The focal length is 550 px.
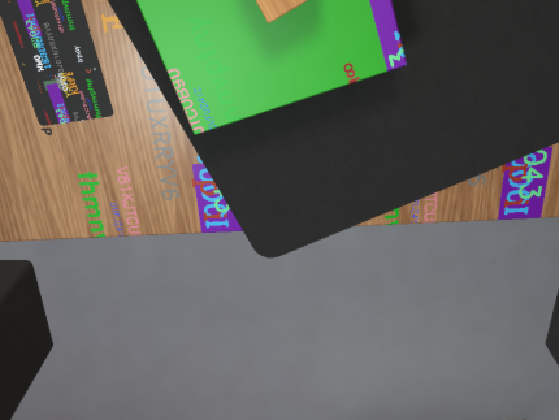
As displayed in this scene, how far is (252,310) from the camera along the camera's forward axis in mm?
1431

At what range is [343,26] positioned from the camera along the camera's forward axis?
0.311m

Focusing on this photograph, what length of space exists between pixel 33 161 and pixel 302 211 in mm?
199

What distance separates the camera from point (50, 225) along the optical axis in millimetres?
424

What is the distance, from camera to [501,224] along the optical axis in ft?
4.280

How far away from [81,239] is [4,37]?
41.18 inches

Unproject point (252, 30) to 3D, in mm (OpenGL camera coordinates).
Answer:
(-15, 102, -313)

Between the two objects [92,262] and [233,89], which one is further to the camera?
[92,262]

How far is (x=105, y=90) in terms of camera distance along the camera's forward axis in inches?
14.73

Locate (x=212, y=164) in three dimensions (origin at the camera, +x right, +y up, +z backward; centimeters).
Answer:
(-4.8, 3.3, -39.7)

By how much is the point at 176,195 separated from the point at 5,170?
0.124 metres

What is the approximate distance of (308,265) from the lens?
1367 mm

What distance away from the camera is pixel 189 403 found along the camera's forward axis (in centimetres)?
158.5

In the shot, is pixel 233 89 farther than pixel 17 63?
No

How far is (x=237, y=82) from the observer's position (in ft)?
1.071

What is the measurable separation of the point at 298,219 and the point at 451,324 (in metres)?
1.152
